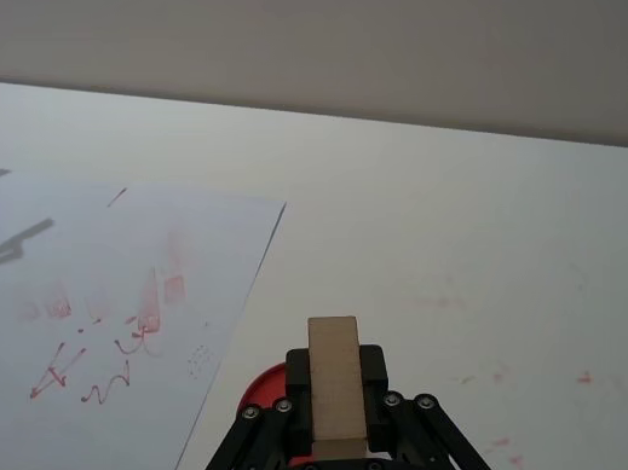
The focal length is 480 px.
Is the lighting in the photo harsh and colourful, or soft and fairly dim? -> Soft and fairly dim
How far does pixel (x=75, y=402) sit from pixel (x=375, y=191)? Measure in m. Tell me briefly. -> About 0.229 meters.
Please tell me the depth of the small light-brown wooden stamp block at (x=335, y=383) as seen from the camera. Measure in m. Answer in a sentence. -> The small light-brown wooden stamp block at (x=335, y=383) sits about 0.152 meters away.
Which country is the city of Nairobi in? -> Nairobi is in Kenya.
Kindly provide the distance between pixel (x=223, y=74) and the small light-brown wooden stamp block at (x=335, y=383). Measure in m. Tell me briefly. -> approx 0.345 meters
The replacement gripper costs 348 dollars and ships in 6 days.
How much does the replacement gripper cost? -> The replacement gripper costs 348 dollars.
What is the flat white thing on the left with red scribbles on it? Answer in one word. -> Paper
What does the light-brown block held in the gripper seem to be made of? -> Wood
